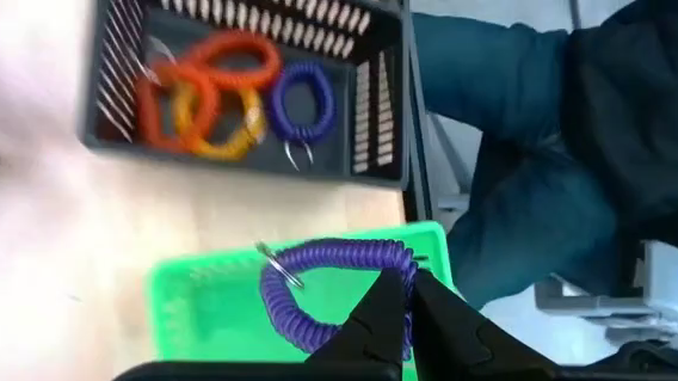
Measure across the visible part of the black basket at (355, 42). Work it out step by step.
Physical span ~ 15.3 cm
Edges: (92, 61), (408, 95)
Span in the image = sqrt((408 - 92)**2 + (95 - 61)**2) = 318 px
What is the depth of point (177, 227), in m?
0.21
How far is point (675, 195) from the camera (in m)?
0.55
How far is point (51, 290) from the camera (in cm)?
18.5
